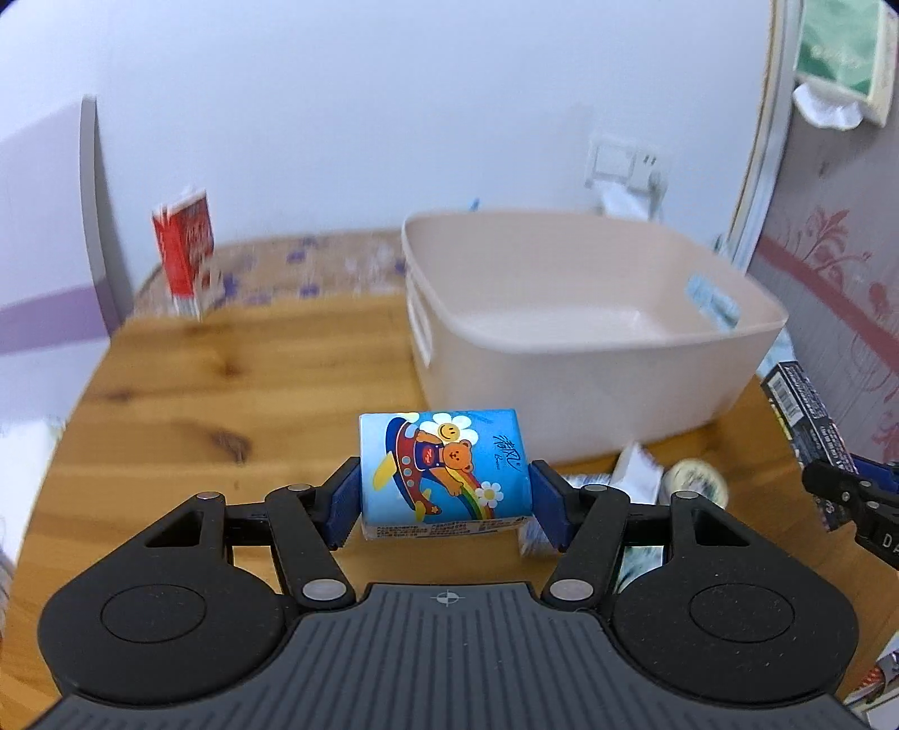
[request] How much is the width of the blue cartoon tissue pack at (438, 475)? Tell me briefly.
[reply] Looks like 57 mm.
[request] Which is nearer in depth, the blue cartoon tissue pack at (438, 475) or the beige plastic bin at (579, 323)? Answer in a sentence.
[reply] That would be the blue cartoon tissue pack.
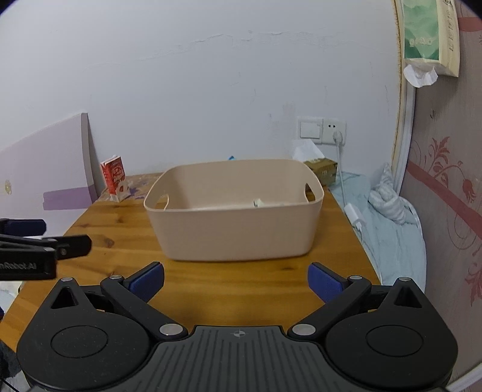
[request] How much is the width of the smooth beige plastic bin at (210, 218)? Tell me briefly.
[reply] Looks like 265 mm.
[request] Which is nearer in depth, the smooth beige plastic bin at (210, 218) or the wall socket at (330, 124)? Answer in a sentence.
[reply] That would be the smooth beige plastic bin.
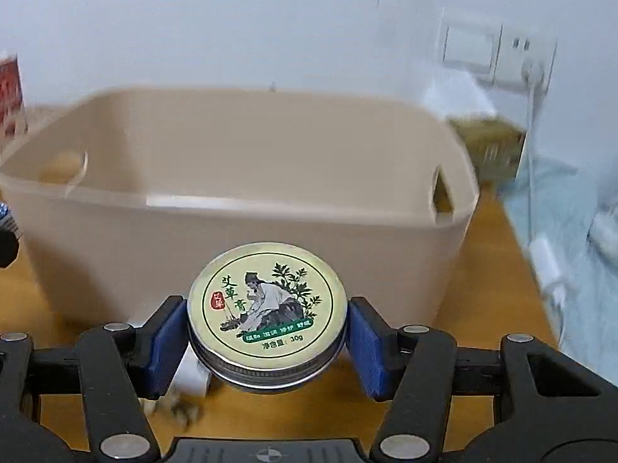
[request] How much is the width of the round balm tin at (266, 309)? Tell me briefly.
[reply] Looks like 45 mm.
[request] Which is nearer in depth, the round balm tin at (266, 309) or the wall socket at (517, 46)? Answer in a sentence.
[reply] That would be the round balm tin.
